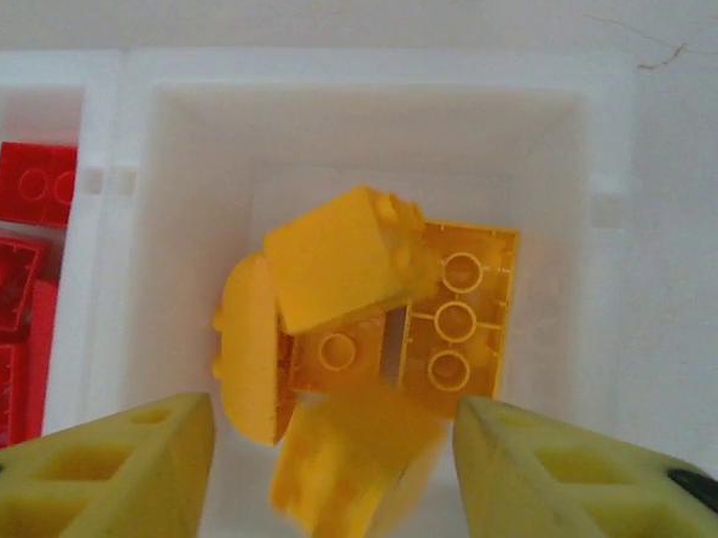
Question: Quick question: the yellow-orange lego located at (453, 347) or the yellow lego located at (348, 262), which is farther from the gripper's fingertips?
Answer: yellow-orange lego

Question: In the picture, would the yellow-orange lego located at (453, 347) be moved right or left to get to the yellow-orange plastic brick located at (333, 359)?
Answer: left

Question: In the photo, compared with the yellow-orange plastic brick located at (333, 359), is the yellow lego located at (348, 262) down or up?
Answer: up

